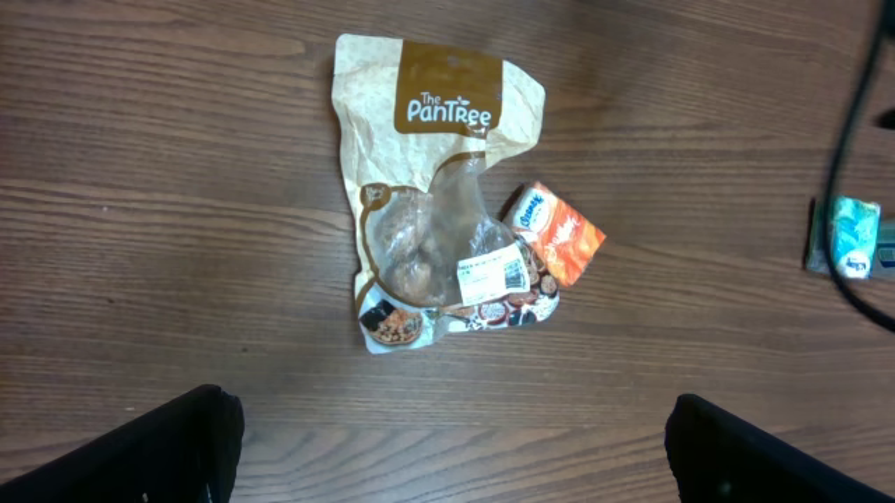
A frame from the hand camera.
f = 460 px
Looking through the camera, the white barcode label @ (492, 274) is about 31 cm away.
The true length of the white barcode label @ (492, 274), not its pixel size, is 5 cm.
The white barcode label @ (492, 274) and the orange packet @ (546, 221) sit about 7 cm from each other.
